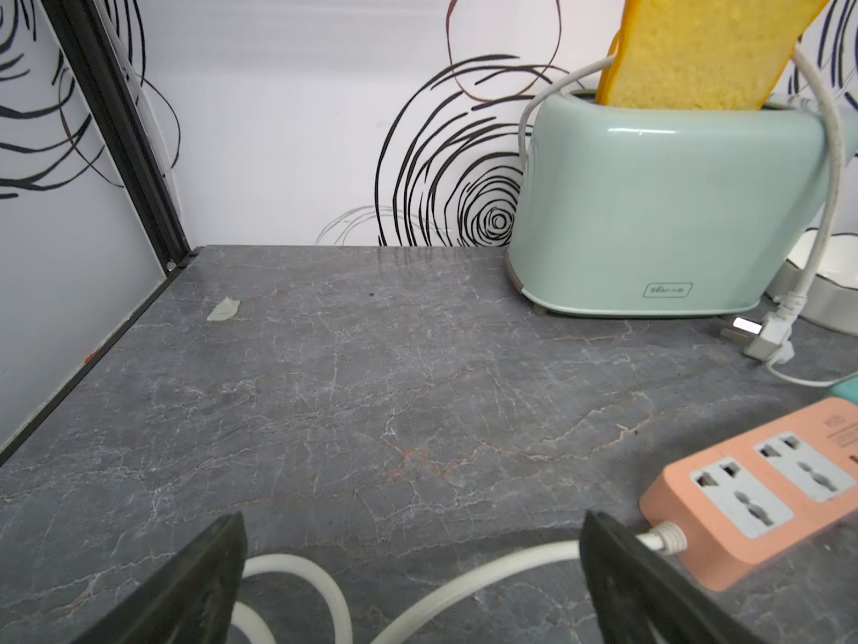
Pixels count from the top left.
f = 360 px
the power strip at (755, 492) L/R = right
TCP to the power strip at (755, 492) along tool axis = 68 mm
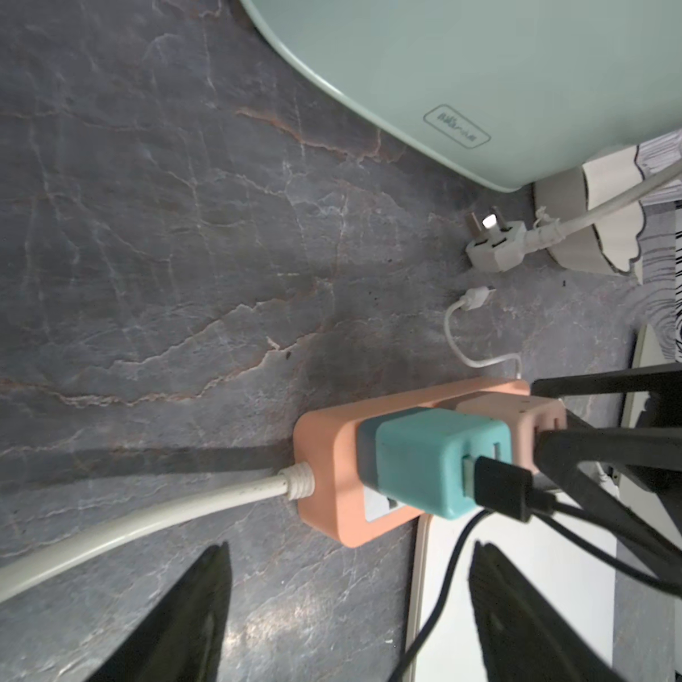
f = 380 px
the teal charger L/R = right
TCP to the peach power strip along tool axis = 60 mm
